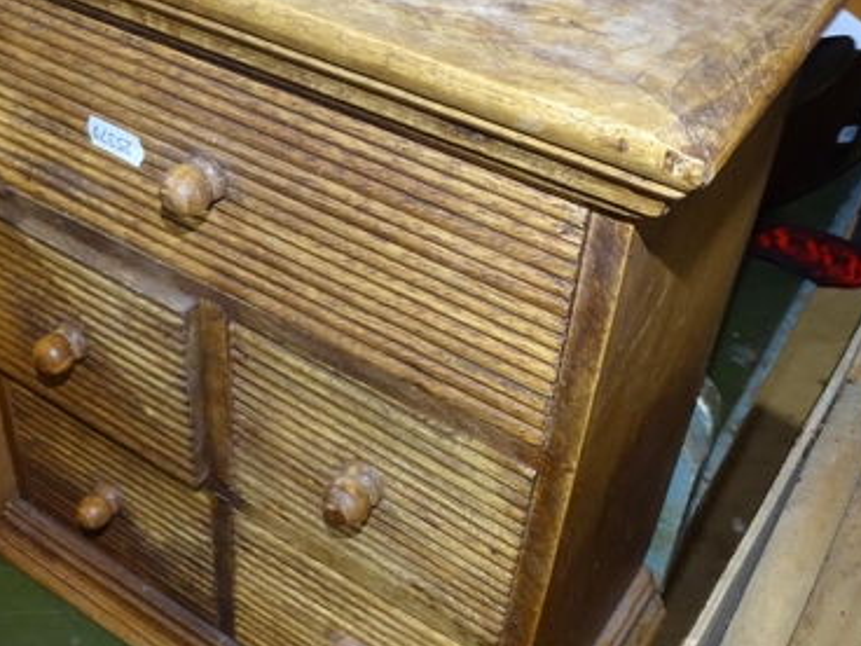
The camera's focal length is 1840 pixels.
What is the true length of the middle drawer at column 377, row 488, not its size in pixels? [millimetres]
155

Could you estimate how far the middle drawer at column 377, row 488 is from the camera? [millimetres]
789

